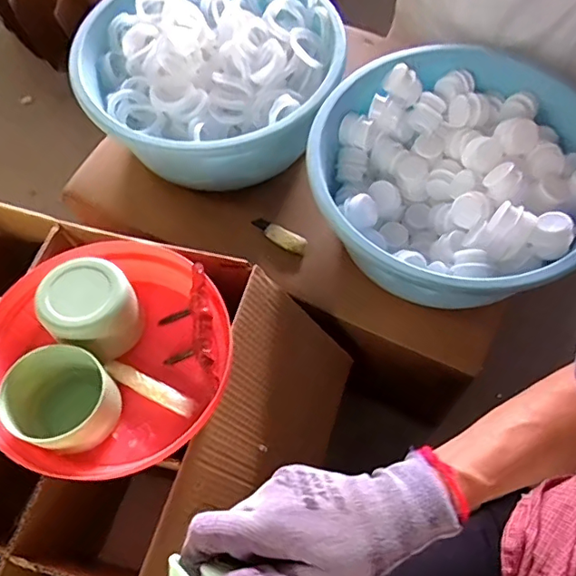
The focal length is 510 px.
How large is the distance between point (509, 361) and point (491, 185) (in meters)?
0.46

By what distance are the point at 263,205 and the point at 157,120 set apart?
0.601ft

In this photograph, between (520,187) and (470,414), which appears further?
(470,414)

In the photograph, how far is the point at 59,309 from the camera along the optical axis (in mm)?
481

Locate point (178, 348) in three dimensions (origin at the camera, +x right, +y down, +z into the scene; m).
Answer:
(-0.112, 0.064, 0.531)

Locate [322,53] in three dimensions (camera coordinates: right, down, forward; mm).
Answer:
(54, -343, 815)

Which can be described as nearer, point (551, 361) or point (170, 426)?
point (170, 426)

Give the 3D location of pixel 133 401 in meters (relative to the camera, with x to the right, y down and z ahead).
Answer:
(-0.147, 0.110, 0.492)

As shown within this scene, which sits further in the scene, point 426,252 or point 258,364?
point 426,252

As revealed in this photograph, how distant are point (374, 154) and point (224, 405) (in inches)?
16.88

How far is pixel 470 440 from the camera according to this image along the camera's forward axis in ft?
1.07

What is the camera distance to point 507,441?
0.32m

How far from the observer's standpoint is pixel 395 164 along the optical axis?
0.75 metres

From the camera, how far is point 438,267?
642 mm

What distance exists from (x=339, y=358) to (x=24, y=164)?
3.640 ft

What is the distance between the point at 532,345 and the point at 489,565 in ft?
2.05

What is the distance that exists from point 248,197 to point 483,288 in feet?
1.25

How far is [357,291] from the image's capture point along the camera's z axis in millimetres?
725

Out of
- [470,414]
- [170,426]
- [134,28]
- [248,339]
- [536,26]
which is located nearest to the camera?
[170,426]

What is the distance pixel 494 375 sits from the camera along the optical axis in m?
0.97

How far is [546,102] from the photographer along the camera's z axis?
2.550ft

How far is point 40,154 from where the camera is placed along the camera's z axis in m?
1.42

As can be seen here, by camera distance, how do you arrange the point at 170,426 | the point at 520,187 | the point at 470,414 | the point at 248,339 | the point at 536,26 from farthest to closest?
the point at 536,26 → the point at 470,414 → the point at 520,187 → the point at 248,339 → the point at 170,426
